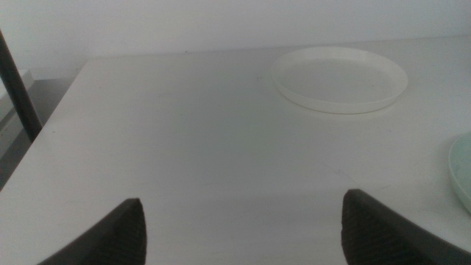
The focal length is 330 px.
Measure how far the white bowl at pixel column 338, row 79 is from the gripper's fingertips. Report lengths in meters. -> 0.436 metres.
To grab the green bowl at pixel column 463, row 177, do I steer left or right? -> Right.
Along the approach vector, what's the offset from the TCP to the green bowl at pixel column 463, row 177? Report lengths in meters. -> 0.190 metres.
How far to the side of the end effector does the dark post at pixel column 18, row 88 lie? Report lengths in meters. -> 0.254 metres to the left.
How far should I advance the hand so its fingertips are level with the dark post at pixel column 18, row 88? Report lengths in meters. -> 0.279 metres.
